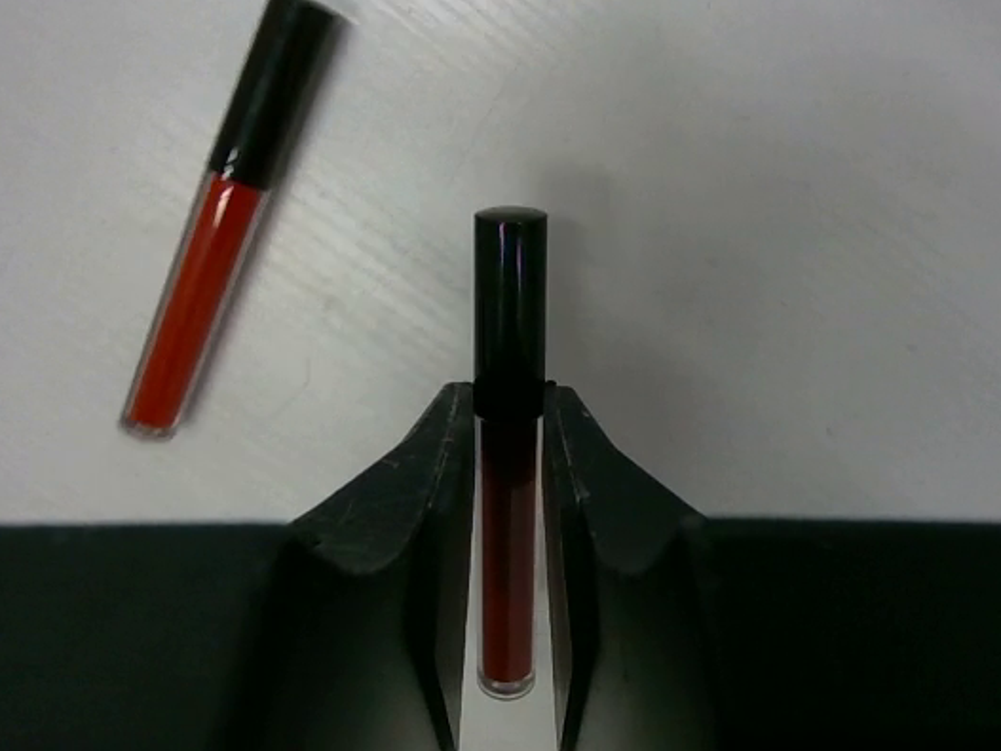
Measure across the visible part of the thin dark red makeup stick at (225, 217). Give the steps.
Actual size ~ 1.3 cm
Endpoints: (195, 206), (255, 228)
Apparent size = sqrt((255 - 195)**2 + (228 - 206)**2) = 64 px
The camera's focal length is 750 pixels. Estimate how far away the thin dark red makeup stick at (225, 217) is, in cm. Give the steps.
Depth = focal length * actual size / apparent size = 750 * 1.3 / 64 = 15.2 cm
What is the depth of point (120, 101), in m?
0.157
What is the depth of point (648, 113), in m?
0.151
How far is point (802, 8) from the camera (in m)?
0.144
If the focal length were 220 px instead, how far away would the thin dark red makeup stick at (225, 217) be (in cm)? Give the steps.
Depth = focal length * actual size / apparent size = 220 * 1.3 / 64 = 4.5 cm
